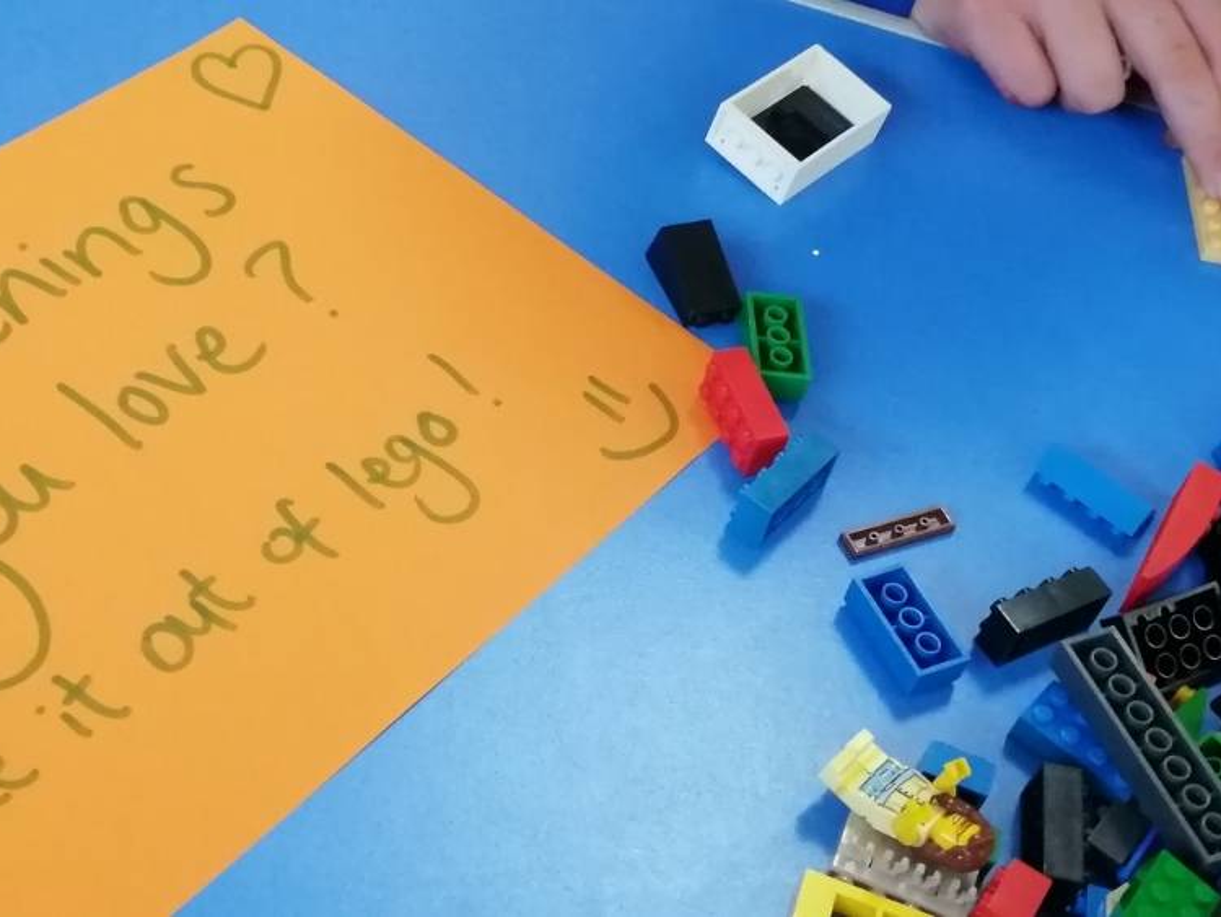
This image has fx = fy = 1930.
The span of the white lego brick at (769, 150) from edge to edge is 32 millimeters.
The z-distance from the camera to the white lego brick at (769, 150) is 523 millimeters.
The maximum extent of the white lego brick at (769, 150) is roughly 45 millimeters.
